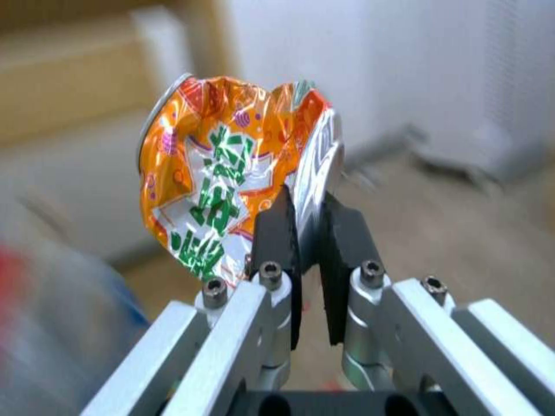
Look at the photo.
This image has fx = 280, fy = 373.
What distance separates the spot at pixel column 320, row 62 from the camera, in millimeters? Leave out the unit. 1224
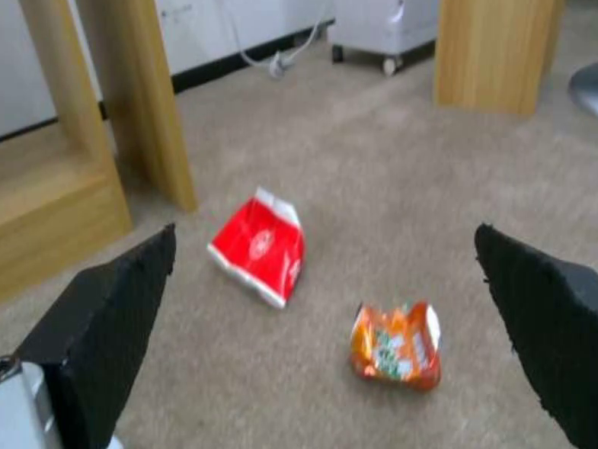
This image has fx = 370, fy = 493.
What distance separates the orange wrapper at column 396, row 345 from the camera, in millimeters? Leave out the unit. 391
